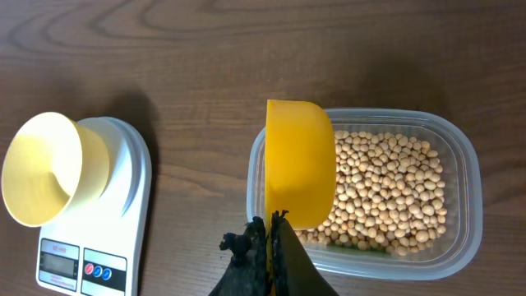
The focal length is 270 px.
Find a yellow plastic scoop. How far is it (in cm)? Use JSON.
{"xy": [300, 153], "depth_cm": 11.1}
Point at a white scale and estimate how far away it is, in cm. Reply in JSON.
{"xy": [90, 242], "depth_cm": 31.6}
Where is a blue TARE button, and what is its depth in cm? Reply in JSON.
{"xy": [107, 274], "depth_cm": 30.6}
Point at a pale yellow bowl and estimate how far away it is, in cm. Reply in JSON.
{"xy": [55, 168], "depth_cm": 32.5}
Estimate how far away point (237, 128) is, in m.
0.307
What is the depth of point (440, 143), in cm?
19.6
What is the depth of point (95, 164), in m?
0.283
